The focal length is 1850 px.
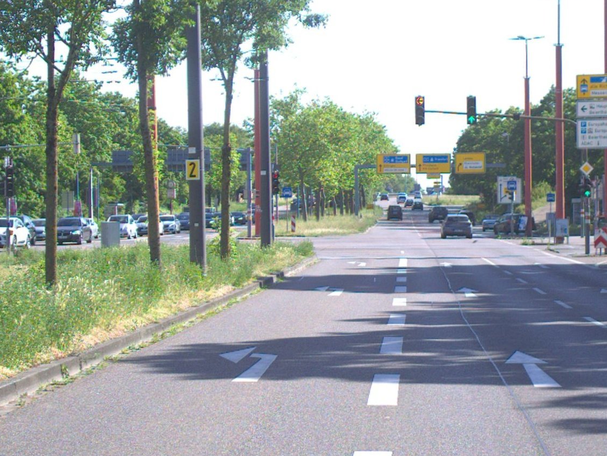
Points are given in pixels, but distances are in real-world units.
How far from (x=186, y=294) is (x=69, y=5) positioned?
8591mm

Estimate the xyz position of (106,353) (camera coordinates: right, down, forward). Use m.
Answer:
(-2.03, 1.28, 19.03)

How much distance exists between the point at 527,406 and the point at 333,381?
103 inches

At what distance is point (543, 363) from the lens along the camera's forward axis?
19.6 meters

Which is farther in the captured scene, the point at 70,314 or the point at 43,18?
the point at 43,18

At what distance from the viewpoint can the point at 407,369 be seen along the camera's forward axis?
61.2 feet

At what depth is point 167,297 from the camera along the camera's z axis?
25392mm

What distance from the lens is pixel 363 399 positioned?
15.5 m

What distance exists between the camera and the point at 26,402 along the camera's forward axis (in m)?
15.1

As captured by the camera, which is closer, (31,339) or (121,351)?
(31,339)

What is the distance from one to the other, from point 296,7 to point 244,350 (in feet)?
69.0

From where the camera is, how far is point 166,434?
42.4 ft

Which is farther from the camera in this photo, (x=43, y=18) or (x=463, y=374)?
(x=43, y=18)

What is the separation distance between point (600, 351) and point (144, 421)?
8847mm

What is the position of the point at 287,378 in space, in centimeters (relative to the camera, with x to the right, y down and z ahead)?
(-16, 141, 1746)

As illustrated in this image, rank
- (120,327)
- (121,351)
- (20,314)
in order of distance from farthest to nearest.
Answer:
(120,327) > (121,351) > (20,314)

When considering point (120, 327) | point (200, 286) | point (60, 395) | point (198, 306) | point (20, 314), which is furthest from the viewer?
point (200, 286)

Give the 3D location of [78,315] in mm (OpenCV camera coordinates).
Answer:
(-2269, 875, 18630)

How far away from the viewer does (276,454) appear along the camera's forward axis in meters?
12.0

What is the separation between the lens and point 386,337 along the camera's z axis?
2348cm

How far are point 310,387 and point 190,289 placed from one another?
1393 centimetres

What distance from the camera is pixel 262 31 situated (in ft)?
146

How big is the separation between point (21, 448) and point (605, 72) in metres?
62.5
